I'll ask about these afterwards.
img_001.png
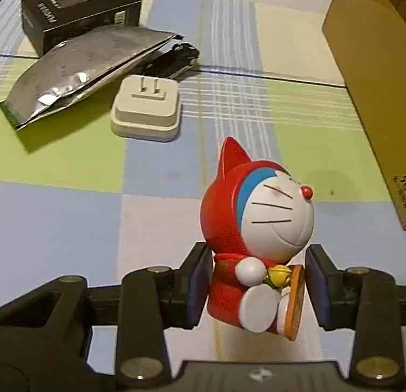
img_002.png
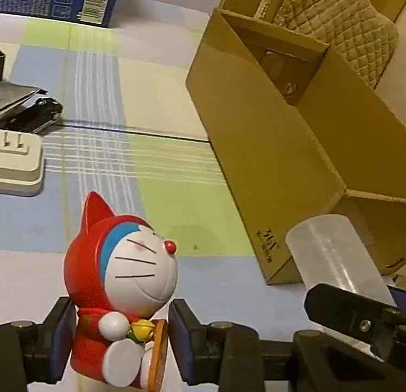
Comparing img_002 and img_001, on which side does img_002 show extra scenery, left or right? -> right
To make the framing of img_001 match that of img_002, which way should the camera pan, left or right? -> right
